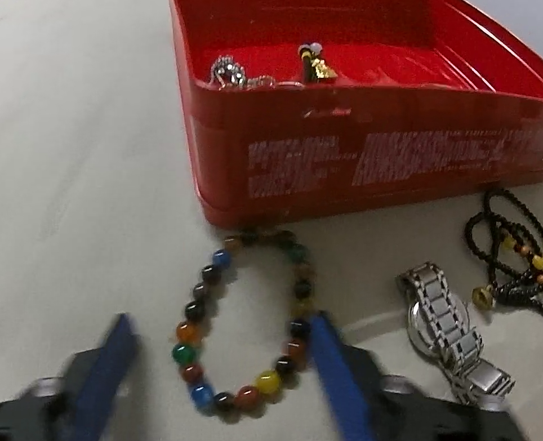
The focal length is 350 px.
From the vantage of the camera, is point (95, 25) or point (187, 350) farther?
point (95, 25)

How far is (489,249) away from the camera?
0.151 meters

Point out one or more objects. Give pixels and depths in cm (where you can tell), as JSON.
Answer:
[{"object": "black bead necklace", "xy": [513, 280]}, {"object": "silver chain", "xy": [230, 73]}, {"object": "multicoloured bead bracelet", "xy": [191, 355]}, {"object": "red tin box", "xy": [361, 160], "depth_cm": 13.1}, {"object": "silver watch", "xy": [444, 333], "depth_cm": 11.7}, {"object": "black-gold charm", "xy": [315, 67], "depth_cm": 23.0}]

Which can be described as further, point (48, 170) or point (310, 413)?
point (48, 170)

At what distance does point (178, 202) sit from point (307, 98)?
0.079 metres

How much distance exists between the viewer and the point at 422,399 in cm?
7.2

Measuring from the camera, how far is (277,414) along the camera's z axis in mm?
102

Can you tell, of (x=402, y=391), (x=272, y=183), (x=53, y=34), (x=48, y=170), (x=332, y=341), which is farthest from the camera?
(x=53, y=34)

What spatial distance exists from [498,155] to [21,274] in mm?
239

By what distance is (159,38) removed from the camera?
0.841 ft

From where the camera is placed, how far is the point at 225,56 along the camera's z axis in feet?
0.792

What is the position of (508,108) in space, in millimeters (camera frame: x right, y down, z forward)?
(110, -50, 125)

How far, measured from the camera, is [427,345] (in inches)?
4.67

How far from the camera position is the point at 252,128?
0.106 meters

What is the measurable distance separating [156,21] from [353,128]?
0.873 feet

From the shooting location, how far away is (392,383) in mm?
80

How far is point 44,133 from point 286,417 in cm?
20.3

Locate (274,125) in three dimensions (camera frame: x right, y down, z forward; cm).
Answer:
(0.1, -3.0, 10.7)
